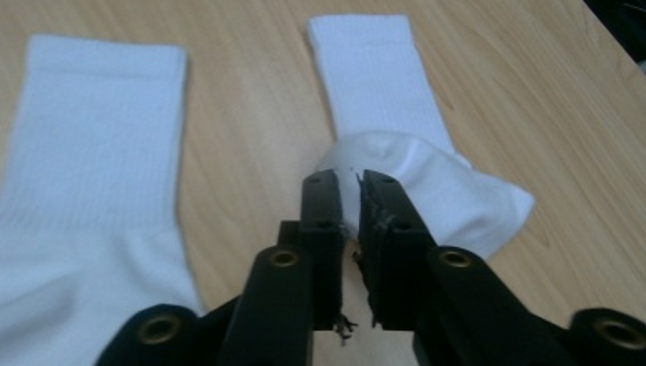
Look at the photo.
Can you see whether pixel x=635, y=24 or pixel x=562, y=232 is farther from the camera? -> Pixel x=635, y=24.
Can you see whether pixel x=395, y=338 or pixel x=34, y=224 is farther from the camera? -> Pixel x=395, y=338.
Can you see whether pixel x=54, y=88 or pixel x=578, y=46 is farther from the camera? -> Pixel x=578, y=46.
What is the depth value of pixel x=255, y=304? Roughly is fine. -> Roughly 6 cm.
How far is pixel x=255, y=304 located from pixel x=54, y=88? Roughly is fine. -> Roughly 17 cm.
Estimate the real-world distance between pixel x=395, y=338 and pixel x=578, y=46. Roughly is fine. -> Roughly 27 cm.
